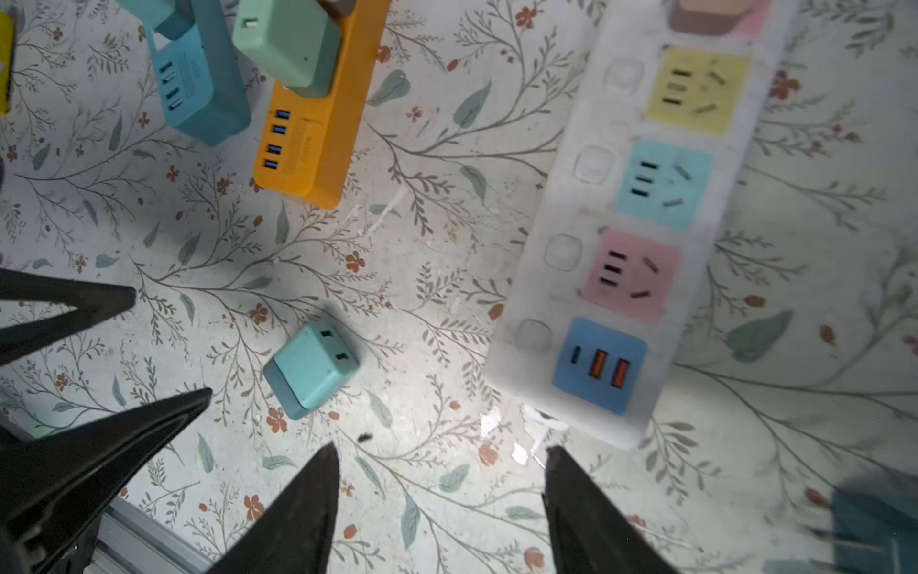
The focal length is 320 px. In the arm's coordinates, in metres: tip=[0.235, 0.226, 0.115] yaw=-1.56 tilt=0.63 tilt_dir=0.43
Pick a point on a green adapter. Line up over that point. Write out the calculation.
Green adapter: at (288, 44)
Where the gripper would land: (488, 385)
Gap right in the image ≈ -0.090 m
Gap up in the image ≈ 0.171 m
Image right, in the arm's axes = (cos(yaw), sin(yaw)) = (cos(-1.56), sin(-1.56)) = (0.011, -1.000)
Image up, in the arm's axes = (-sin(yaw), cos(yaw)) = (1.000, 0.011)
Move = gap right × image right + gap up × image up = -0.090 × (0.011, -1.000) + 0.171 × (1.000, 0.011) = (0.170, 0.092) m
Goal = tip + move = (0.235, 0.226) + (0.170, 0.092) = (0.405, 0.318) m
Length of the move = √(0.170² + 0.092²) = 0.193 m
Lined up to begin with (within 0.02 m)? 0.193 ≥ 0.02, so no
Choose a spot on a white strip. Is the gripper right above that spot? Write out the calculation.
White strip: at (646, 249)
Where the gripper would land: (488, 385)
Gap right in the image ≈ 0.079 m
Gap up in the image ≈ 0.067 m
Image right, in the arm's axes = (cos(yaw), sin(yaw)) = (cos(-1.56), sin(-1.56)) = (0.011, -1.000)
Image up, in the arm's axes = (-sin(yaw), cos(yaw)) = (1.000, 0.011)
Move = gap right × image right + gap up × image up = 0.079 × (0.011, -1.000) + 0.067 × (1.000, 0.011) = (0.068, -0.078) m
Goal = tip + move = (0.235, 0.226) + (0.068, -0.078) = (0.303, 0.148) m
Length of the move = √(0.068² + (-0.078)²) = 0.103 m
Lined up (within 0.02 m)? 0.103 ≥ 0.02, so no
